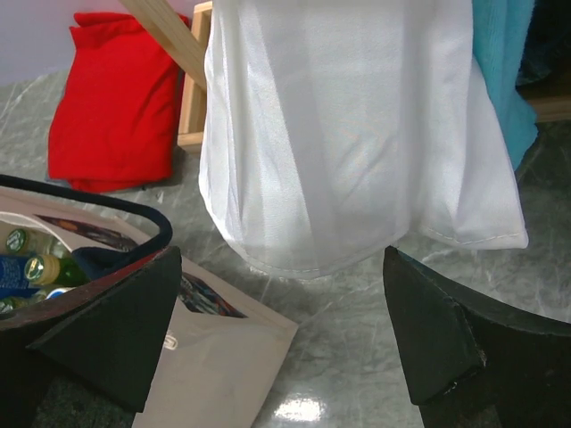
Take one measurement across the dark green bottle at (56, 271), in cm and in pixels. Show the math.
Physical size: about 2.3 cm
Endpoints: (56, 283), (57, 258)
Apparent size = sqrt((57 - 56)^2 + (283 - 258)^2) = 25 px
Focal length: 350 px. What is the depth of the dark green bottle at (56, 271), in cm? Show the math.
Distance = focal length * physical size / apparent size = 350 * 2.3 / 25 = 32.2 cm
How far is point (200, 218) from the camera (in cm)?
50.2
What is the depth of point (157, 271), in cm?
12.4
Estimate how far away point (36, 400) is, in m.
0.069
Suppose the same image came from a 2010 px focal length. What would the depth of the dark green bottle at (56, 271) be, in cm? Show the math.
Distance = focal length * physical size / apparent size = 2010 * 2.3 / 25 = 184.9 cm
